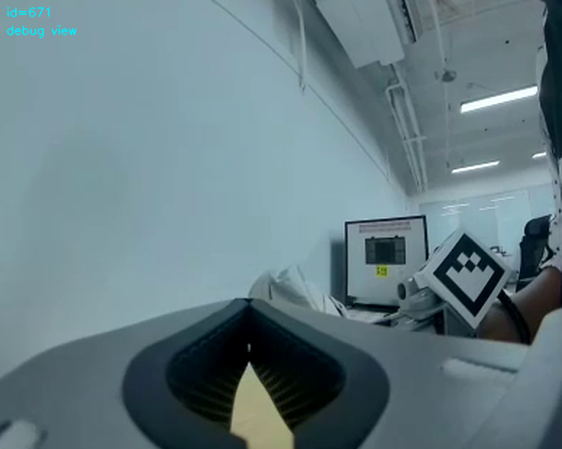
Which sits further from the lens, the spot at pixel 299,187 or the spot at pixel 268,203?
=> The spot at pixel 299,187
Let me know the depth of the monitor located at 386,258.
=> Around 108.8 cm
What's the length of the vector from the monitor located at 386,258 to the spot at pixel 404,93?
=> Around 220.4 cm
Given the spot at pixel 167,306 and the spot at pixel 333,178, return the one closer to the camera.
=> The spot at pixel 167,306
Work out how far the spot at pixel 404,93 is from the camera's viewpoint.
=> Around 216.0 cm
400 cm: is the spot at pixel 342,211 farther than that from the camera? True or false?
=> False
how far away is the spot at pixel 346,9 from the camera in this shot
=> Around 120.8 cm
